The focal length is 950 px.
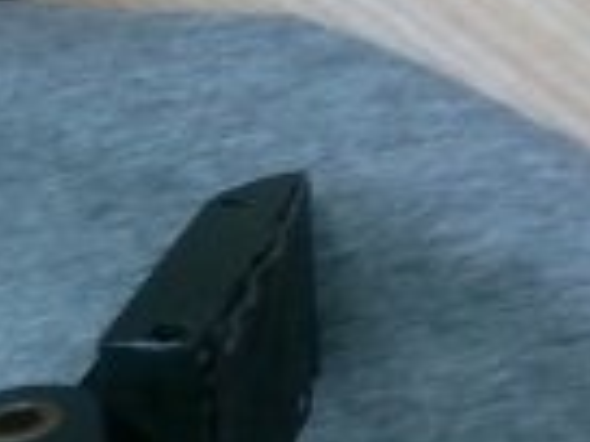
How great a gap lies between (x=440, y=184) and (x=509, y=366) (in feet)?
0.070

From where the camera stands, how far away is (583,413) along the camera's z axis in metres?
0.097

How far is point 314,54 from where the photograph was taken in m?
0.113

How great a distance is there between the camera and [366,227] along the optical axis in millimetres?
105

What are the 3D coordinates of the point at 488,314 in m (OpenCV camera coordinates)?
(0.021, 0.010, 0.100)

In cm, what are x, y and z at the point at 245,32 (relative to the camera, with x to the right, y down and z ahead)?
(-0.6, -2.3, 11.7)

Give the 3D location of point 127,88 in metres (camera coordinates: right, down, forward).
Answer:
(-0.018, -0.015, 0.113)

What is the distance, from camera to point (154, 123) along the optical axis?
11.2cm

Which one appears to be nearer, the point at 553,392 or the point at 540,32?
the point at 553,392

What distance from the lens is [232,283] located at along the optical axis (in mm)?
74

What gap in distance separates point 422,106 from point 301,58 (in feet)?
0.052

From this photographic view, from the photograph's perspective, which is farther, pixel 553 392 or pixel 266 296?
pixel 553 392

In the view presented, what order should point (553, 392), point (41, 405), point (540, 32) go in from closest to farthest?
point (41, 405)
point (553, 392)
point (540, 32)

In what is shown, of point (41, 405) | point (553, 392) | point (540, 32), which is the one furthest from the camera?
point (540, 32)

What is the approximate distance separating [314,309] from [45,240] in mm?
34

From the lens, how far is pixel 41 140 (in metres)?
0.115

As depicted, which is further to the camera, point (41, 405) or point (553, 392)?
point (553, 392)

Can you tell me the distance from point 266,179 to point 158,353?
4.1cm

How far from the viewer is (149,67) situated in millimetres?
114

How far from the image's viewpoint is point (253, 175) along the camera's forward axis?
0.359 feet

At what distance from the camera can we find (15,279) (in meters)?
0.117

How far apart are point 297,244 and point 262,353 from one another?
12mm

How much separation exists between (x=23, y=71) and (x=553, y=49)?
0.209ft
